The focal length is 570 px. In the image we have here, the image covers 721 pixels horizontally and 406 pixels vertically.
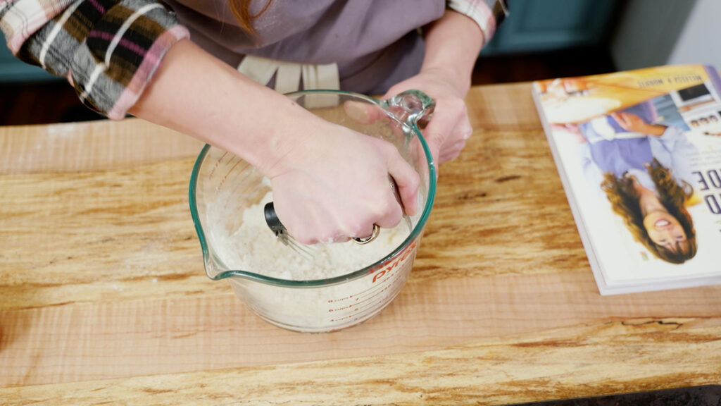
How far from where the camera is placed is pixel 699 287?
66cm

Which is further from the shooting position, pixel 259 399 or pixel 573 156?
pixel 573 156

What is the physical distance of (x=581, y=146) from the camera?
75cm

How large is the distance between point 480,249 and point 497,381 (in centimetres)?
16

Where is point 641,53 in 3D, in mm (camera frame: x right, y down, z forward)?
(790, -420, 1601)

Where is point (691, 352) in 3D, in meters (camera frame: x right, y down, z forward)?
(0.36, 0.16, 0.62)

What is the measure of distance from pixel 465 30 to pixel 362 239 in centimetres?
36

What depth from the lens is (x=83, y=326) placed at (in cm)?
62

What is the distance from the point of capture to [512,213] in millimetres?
713

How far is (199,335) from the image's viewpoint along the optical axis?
0.62 meters

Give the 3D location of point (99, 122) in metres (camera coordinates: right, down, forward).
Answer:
(-0.36, -0.11, 0.78)

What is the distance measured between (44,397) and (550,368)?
1.72ft

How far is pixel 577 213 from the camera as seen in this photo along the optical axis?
0.70 meters

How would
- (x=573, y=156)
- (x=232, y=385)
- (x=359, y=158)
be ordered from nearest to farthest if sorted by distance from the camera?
1. (x=359, y=158)
2. (x=232, y=385)
3. (x=573, y=156)

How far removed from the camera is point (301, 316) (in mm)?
572

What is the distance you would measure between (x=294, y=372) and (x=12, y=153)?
0.48 m

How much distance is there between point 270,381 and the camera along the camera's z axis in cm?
59

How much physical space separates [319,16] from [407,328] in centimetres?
39

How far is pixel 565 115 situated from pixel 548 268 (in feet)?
0.75

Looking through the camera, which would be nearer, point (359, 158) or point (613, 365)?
point (359, 158)

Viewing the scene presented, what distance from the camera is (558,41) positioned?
1.73 meters

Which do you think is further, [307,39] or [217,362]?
[307,39]

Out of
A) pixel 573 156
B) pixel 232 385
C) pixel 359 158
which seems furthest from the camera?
pixel 573 156
